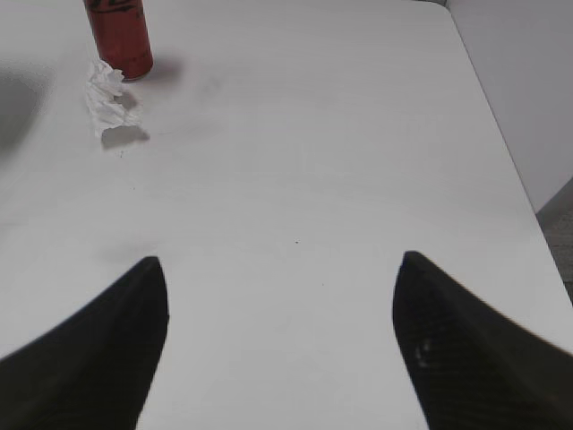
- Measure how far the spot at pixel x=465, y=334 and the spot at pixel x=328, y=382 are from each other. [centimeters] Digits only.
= 25.3
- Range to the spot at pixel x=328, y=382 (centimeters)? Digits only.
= 31.4
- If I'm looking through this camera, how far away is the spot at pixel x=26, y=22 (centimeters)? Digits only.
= 53.1
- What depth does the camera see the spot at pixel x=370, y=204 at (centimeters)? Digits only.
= 40.8
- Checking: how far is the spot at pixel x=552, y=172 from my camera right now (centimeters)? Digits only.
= 38.4
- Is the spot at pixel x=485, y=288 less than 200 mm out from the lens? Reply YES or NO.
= NO
